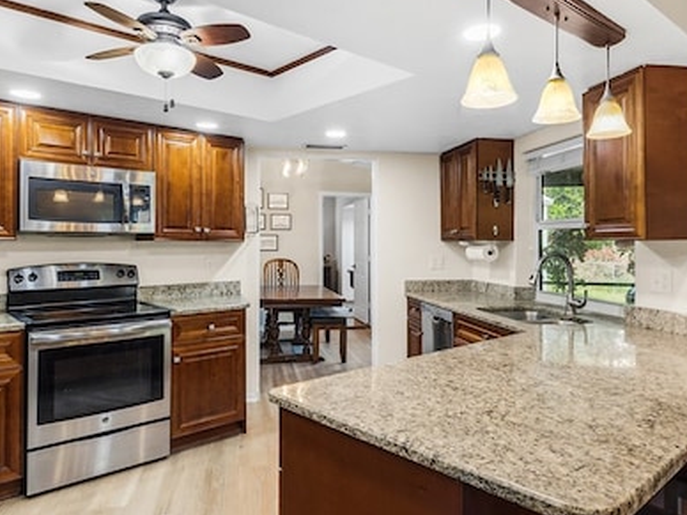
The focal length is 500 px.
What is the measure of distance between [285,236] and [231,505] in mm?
5005

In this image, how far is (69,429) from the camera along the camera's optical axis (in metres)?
2.71

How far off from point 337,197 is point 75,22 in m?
5.54

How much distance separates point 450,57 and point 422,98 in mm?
643

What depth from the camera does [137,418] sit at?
2.95 metres

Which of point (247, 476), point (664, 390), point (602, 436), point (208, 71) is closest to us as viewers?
point (602, 436)

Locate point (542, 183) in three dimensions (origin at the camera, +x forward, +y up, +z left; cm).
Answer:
(373, 56, -148)

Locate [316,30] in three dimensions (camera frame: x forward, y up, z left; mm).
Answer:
(1851, 850, 103)

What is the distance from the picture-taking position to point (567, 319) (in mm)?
2803

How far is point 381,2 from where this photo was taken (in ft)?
5.33

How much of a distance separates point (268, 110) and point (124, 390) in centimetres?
191

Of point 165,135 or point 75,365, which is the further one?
point 165,135

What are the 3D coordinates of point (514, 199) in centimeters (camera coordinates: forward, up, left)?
(390, 46, -133)

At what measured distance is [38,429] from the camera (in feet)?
8.58

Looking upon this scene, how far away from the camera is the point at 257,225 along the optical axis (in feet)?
13.0

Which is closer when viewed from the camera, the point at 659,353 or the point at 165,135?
the point at 659,353

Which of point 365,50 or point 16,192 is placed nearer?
point 365,50

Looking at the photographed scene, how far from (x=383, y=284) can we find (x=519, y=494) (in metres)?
3.56

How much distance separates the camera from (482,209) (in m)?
3.86

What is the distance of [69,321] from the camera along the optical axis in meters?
2.73

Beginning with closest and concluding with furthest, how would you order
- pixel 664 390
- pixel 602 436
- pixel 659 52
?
pixel 602 436
pixel 664 390
pixel 659 52

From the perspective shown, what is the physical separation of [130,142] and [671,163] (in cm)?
300

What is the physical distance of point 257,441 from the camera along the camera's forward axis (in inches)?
134
